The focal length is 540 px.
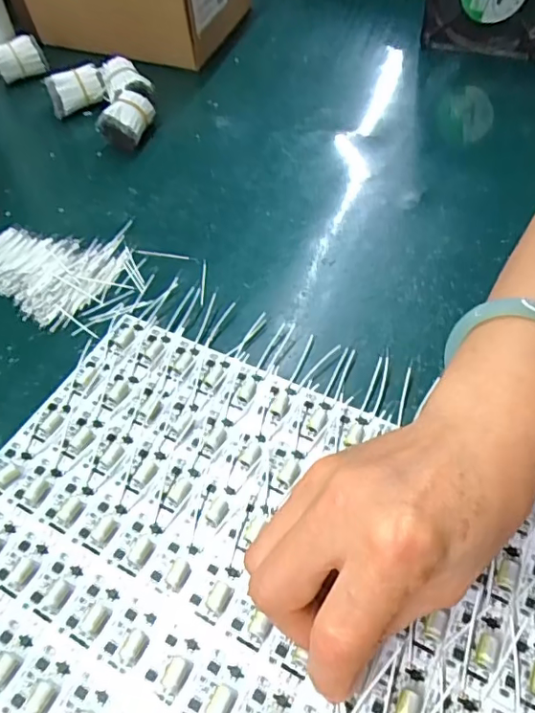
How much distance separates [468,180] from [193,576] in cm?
35.6

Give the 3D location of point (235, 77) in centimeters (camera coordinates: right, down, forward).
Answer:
(-3.1, -27.2, 53.4)

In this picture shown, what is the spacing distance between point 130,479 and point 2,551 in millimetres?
70

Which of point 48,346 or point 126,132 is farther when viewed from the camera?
point 126,132

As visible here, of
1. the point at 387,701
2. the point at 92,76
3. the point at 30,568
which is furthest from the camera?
the point at 92,76

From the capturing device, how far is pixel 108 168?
0.46 metres

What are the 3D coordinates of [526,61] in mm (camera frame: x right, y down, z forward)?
(259, -294, 547)

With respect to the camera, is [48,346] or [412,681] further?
[48,346]

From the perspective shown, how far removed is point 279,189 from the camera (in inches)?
17.07

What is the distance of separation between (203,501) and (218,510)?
0.01 meters

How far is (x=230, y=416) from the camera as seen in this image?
312 mm

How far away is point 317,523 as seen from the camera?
0.638 ft

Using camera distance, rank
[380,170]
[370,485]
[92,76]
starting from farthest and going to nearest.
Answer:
1. [92,76]
2. [380,170]
3. [370,485]

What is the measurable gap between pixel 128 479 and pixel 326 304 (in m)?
0.17

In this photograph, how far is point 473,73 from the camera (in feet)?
1.79

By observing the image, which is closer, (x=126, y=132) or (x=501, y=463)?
(x=501, y=463)

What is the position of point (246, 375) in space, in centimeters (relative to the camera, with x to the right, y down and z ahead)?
(-1.3, 1.2, 32.8)

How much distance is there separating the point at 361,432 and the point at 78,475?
15.5cm

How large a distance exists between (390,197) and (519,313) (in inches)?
7.69

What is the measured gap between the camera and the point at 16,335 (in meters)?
0.35

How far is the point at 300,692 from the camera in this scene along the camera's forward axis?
22.6cm

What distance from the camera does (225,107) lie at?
50.3 centimetres

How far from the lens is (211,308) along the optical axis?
36.2 cm
